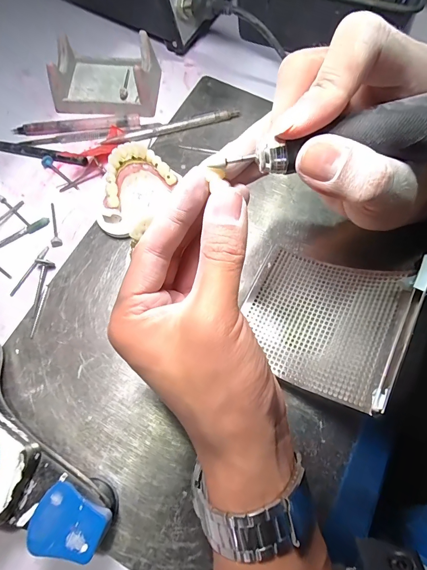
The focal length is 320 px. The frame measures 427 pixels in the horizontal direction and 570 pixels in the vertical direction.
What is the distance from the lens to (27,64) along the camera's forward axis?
342 mm

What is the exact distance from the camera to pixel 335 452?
0.742ft

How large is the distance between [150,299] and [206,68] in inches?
11.99

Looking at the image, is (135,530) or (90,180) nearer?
(135,530)

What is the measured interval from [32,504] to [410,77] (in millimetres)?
299

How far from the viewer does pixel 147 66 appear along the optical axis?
304 millimetres

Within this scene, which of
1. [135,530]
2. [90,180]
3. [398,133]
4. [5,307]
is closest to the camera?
[398,133]

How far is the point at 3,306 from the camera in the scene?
10.20 inches

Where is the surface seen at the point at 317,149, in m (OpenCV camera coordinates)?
(0.041, -0.053, 0.126)

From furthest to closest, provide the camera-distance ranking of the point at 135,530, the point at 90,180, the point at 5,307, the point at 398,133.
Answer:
the point at 90,180
the point at 5,307
the point at 135,530
the point at 398,133

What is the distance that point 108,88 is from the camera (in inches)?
12.78

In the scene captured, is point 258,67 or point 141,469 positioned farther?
point 258,67

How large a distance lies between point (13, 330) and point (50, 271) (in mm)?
54

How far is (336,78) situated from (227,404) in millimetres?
135

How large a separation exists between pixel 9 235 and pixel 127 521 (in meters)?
0.243

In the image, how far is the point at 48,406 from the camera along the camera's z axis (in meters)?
0.235

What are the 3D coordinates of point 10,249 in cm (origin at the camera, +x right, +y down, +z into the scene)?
(-17.5, -3.1, 27.4)

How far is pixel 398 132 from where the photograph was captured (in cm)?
12.9

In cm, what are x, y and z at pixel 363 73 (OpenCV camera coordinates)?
(5.7, -8.0, 12.1)

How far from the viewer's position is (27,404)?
0.235 metres

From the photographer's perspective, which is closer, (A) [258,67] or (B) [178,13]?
(B) [178,13]

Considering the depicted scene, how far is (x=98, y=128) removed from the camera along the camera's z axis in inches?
12.31

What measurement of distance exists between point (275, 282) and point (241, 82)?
0.226 m
